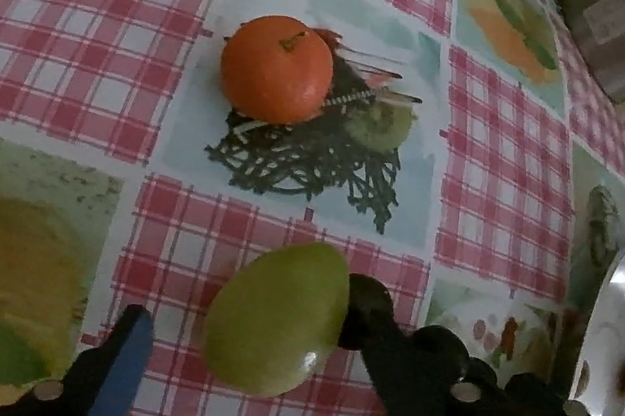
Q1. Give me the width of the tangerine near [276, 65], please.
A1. ~1.5 in

